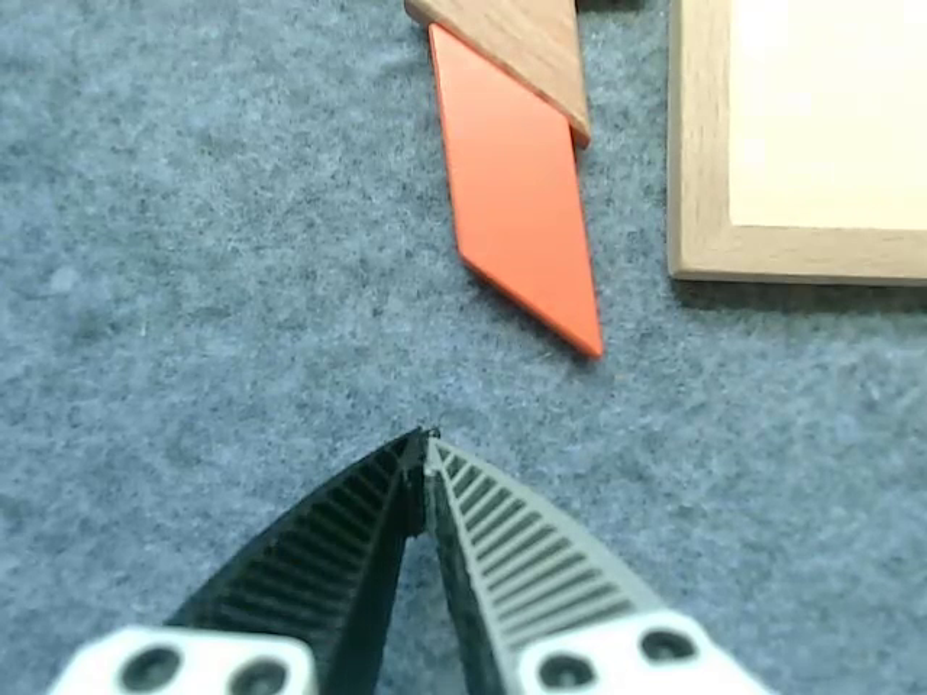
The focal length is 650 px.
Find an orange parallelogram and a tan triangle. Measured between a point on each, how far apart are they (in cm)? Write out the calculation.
Orange parallelogram: pixel (516, 203), depth ≈ 12.8 cm
Tan triangle: pixel (529, 36), depth ≈ 13.1 cm
Gap in the image plane ≈ 3.4 cm
Depth gap = 13.1 − 12.8 = 0.3 cm
Straight-line distance = √(gap in the image plane² + depth gap²) = √(3.4² + 0.3²) = 3.4 cm
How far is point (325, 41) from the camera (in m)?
0.14
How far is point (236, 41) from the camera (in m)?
0.14
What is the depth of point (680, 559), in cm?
13.2
